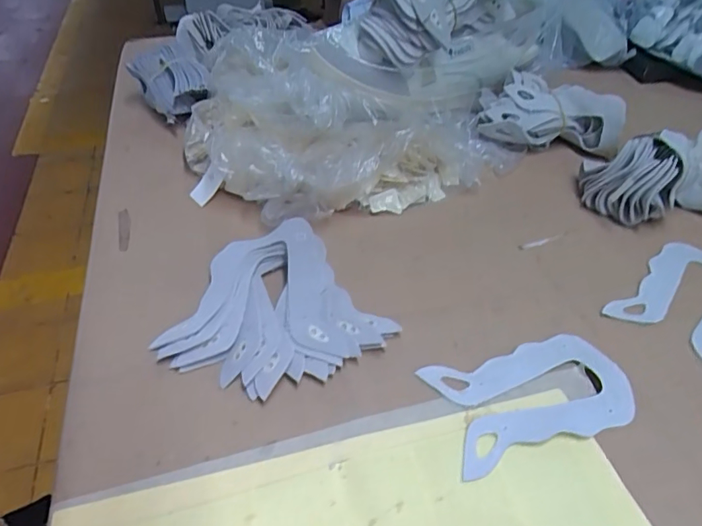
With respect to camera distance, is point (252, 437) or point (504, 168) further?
point (504, 168)

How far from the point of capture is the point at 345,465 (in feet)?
0.987

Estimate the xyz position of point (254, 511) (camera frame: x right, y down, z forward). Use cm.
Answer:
(-5.4, 13.8, 28.0)

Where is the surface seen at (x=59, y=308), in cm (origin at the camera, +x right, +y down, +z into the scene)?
(-77.0, 12.0, 133.3)

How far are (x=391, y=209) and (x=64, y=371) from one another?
3.562ft

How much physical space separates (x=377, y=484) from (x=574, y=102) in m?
0.426

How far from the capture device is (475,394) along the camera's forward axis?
0.335m

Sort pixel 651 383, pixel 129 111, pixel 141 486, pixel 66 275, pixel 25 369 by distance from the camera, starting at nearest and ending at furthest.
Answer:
pixel 141 486
pixel 651 383
pixel 129 111
pixel 25 369
pixel 66 275

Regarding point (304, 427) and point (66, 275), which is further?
point (66, 275)

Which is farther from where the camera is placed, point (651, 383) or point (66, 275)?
point (66, 275)

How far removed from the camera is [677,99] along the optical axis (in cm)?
63.2

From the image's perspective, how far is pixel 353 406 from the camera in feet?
1.075

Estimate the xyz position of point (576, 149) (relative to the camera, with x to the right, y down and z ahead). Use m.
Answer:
(0.242, -0.122, 0.542)

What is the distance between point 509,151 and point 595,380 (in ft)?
0.872

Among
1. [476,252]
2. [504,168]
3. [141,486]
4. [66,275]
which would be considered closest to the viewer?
[141,486]

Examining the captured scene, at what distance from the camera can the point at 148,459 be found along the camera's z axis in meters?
0.302

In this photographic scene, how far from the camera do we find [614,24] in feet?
2.209

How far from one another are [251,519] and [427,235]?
27.0 cm

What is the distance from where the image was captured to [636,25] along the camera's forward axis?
0.668m

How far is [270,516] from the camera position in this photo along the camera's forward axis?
27.9 centimetres

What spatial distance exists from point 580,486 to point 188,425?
23.8 centimetres

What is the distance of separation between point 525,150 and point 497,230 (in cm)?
13.8

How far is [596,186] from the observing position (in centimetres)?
45.7
